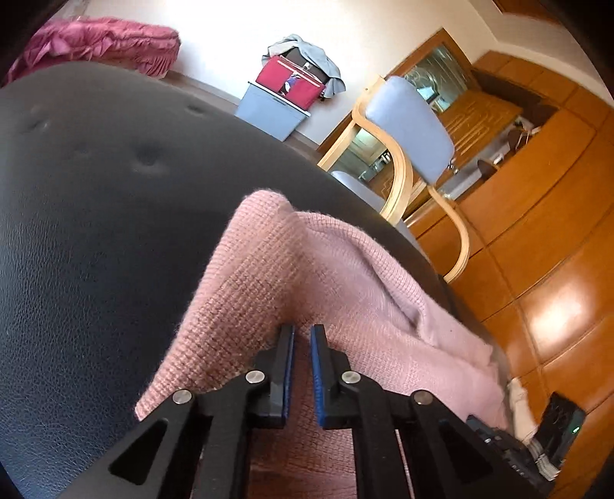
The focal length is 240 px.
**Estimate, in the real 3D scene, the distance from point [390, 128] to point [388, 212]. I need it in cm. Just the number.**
42.7

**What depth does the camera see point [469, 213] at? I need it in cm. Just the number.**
121.8

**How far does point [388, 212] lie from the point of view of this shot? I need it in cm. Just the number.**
43.9

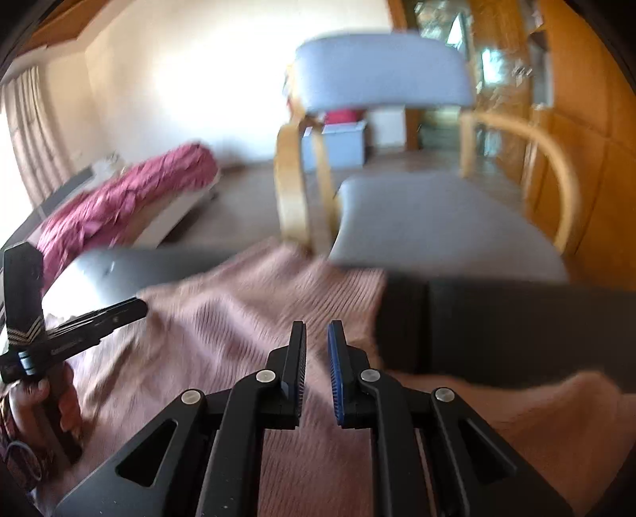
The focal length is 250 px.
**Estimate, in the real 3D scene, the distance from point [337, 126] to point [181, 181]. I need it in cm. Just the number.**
118.3

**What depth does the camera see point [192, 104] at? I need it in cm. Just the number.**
181.3

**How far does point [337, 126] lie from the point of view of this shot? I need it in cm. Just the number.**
160.2

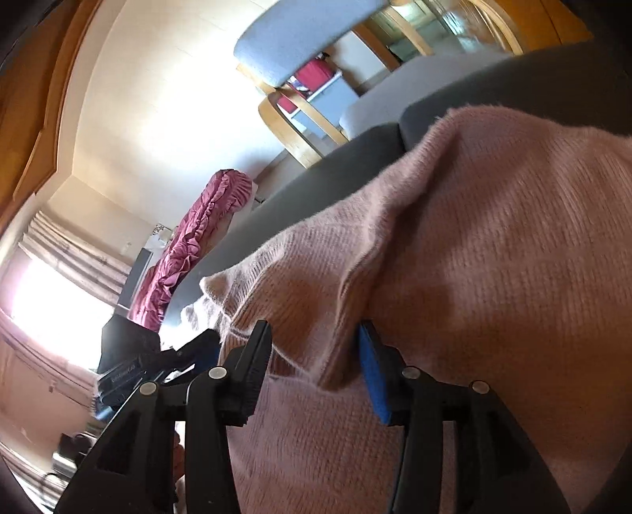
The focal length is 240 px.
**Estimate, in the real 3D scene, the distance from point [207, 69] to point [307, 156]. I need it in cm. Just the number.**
225.1

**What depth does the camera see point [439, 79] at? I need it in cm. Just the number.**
30.6

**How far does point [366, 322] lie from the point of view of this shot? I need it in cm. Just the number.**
11.0

